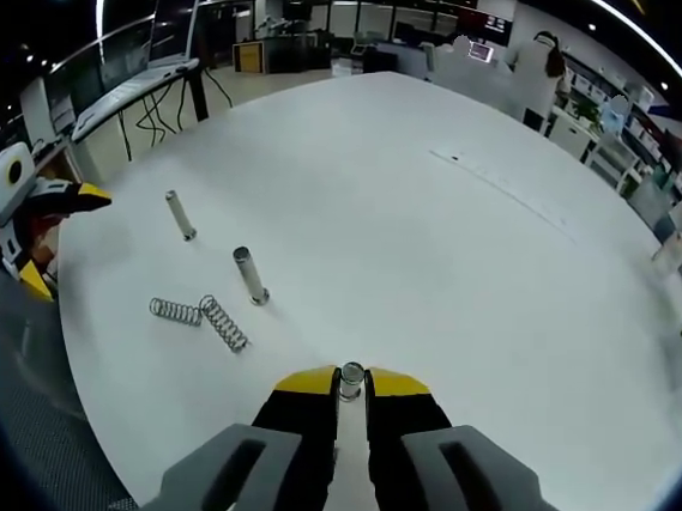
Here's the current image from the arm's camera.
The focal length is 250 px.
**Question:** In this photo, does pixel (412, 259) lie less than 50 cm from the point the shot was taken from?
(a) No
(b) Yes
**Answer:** (b) Yes

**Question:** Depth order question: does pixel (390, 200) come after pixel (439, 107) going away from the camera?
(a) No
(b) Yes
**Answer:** (a) No

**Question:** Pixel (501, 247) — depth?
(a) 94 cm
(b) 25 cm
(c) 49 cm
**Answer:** (b) 25 cm

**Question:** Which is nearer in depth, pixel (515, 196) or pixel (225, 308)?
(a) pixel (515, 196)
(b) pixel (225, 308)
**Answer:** (b) pixel (225, 308)

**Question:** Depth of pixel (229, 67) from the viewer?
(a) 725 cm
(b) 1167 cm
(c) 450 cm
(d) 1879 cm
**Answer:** (c) 450 cm

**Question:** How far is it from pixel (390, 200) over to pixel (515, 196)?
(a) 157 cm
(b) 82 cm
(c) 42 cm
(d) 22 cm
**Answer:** (d) 22 cm

